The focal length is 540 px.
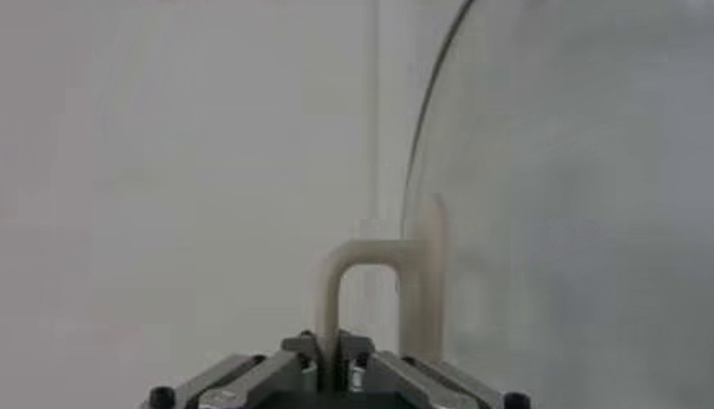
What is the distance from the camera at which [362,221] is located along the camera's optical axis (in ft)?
1.944

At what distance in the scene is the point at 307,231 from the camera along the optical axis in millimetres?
583

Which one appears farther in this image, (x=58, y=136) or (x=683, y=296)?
(x=58, y=136)

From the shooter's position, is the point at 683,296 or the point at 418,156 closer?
the point at 683,296

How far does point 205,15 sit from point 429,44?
0.271m

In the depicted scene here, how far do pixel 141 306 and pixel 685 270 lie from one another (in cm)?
50.6

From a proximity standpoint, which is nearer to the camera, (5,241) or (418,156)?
(418,156)

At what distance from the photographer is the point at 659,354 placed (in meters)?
0.198

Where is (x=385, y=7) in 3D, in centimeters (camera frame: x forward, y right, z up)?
(53.7, 2.7, 19.4)

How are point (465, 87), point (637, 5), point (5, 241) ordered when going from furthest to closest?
point (5, 241), point (465, 87), point (637, 5)

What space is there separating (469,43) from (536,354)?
19.0cm

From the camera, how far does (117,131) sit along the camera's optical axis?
546 millimetres

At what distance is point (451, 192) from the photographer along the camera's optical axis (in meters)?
0.380

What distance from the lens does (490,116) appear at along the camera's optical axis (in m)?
0.320

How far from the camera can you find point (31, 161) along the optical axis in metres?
0.530

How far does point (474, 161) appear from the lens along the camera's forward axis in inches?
13.52

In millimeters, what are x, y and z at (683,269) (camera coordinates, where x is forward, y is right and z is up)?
(188, 107, -21)

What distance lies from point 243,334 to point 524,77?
413 millimetres

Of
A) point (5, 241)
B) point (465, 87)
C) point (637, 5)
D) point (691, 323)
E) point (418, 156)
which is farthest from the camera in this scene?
point (5, 241)

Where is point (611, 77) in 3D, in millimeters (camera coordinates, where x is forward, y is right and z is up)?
(221, 99, 50)

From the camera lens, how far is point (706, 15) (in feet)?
0.586

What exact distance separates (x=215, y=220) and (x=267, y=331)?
0.133m

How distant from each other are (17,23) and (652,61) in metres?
0.577
